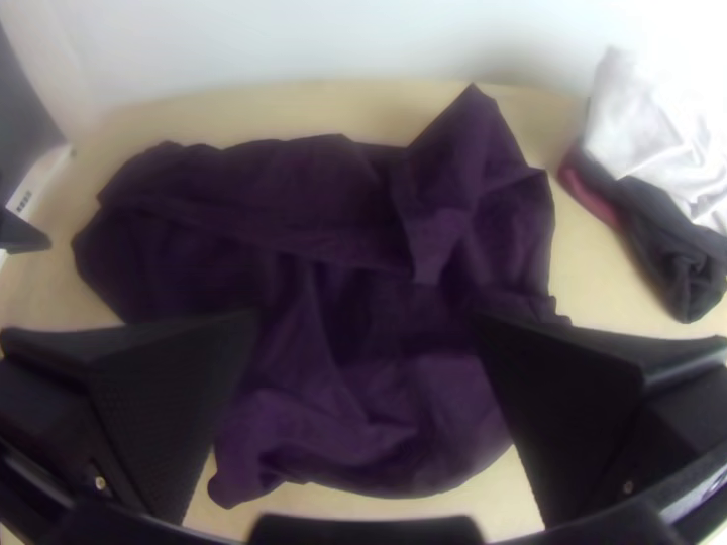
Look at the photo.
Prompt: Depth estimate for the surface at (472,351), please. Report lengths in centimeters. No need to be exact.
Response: 21 centimeters

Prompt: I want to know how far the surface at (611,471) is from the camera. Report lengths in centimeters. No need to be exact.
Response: 4 centimeters

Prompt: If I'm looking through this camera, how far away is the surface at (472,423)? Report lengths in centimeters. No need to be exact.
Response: 19 centimeters

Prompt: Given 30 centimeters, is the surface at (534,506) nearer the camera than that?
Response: yes

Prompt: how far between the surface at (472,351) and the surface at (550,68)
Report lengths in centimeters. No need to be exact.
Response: 55 centimeters

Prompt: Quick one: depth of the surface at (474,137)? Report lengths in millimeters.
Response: 266 millimeters

